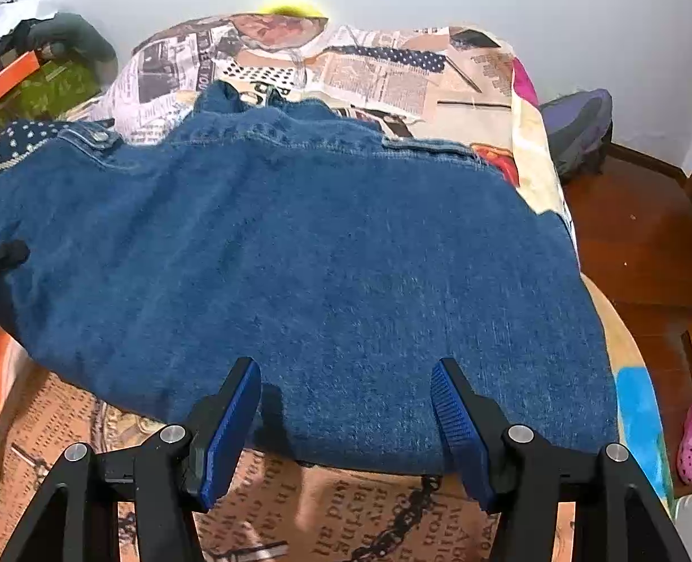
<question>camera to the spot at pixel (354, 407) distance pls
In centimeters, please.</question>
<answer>about 12.9cm</answer>
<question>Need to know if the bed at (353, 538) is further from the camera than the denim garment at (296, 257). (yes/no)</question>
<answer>no</answer>
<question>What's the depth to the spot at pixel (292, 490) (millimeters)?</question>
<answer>about 122mm</answer>
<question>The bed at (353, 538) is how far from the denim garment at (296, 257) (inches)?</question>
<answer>about 5.4in</answer>
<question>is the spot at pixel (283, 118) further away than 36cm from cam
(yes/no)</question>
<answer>no</answer>
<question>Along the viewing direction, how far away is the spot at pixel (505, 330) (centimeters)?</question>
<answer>about 14.7cm</answer>
